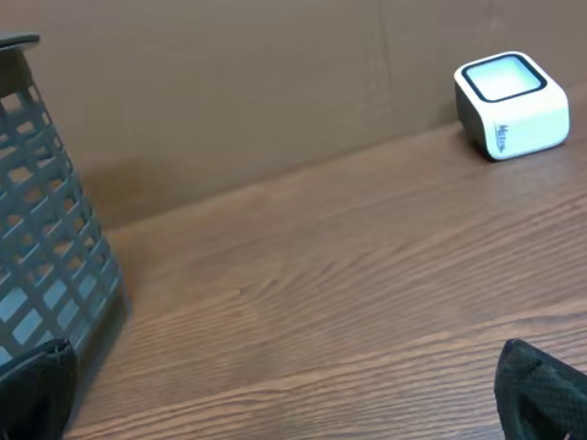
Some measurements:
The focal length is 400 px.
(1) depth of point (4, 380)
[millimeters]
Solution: 69 mm
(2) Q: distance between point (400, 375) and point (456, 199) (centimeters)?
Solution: 22.8 cm
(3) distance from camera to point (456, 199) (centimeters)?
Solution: 43.4 cm
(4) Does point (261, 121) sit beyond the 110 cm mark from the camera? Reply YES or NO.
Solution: NO
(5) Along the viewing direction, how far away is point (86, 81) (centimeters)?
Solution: 56.1 cm
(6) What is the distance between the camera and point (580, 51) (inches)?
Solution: 22.5 in
